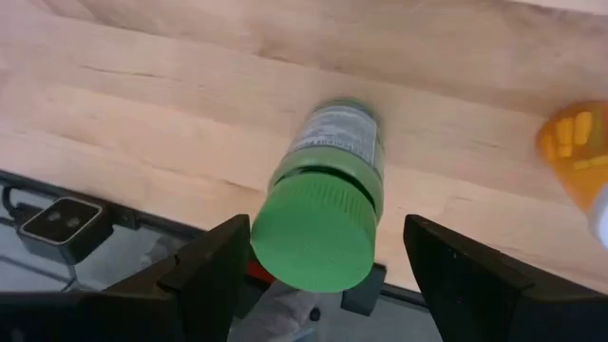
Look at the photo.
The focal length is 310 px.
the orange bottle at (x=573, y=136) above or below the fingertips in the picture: above
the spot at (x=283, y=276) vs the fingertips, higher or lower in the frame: lower
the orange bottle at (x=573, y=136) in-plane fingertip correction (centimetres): right by 12, then up by 2
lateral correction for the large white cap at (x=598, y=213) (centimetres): right by 9
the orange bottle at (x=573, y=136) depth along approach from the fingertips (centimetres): 4
